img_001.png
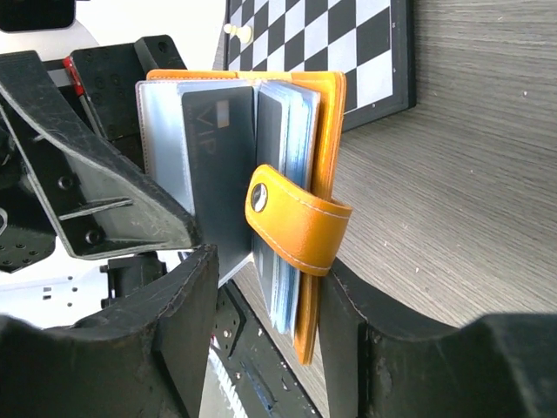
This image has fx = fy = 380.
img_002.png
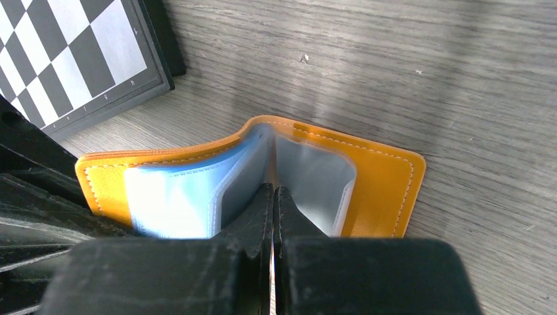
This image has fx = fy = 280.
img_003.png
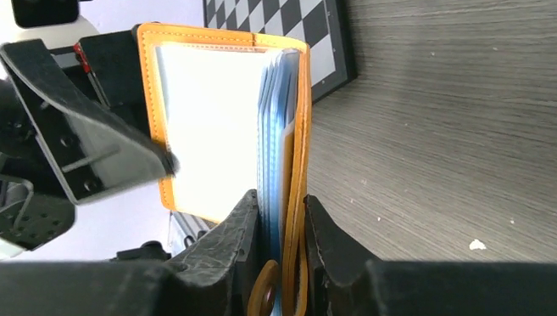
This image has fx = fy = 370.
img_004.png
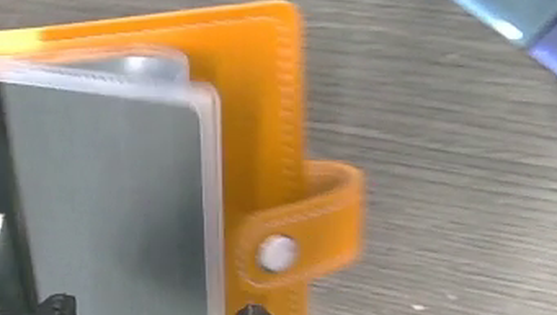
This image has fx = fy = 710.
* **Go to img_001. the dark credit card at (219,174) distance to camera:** 15 cm
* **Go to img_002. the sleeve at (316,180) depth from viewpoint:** 13 cm
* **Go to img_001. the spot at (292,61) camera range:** 39 cm
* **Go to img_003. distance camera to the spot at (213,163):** 18 cm
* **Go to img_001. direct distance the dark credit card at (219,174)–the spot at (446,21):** 22 cm
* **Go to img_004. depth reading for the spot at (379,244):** 26 cm
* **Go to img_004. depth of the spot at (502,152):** 25 cm
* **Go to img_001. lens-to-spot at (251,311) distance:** 46 cm
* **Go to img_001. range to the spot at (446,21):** 27 cm
